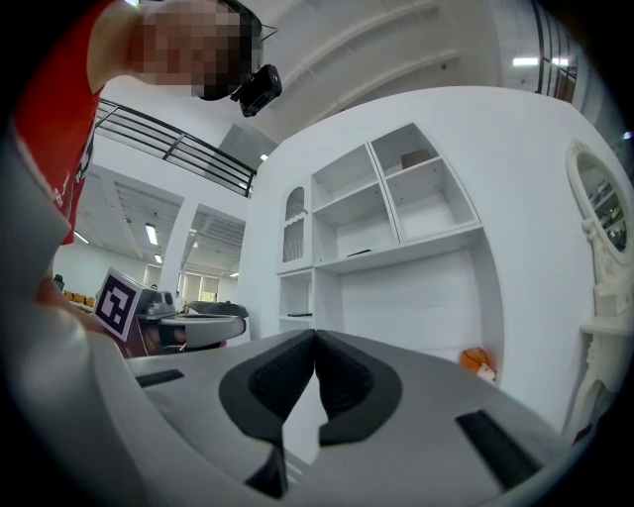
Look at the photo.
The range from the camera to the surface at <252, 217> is 198.7 cm.
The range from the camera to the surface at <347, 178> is 92.4 cm.
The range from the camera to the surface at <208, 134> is 206.7 cm.
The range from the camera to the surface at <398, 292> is 63.5 cm.
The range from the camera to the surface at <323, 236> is 83.2 cm.
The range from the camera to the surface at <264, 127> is 280.1 cm.
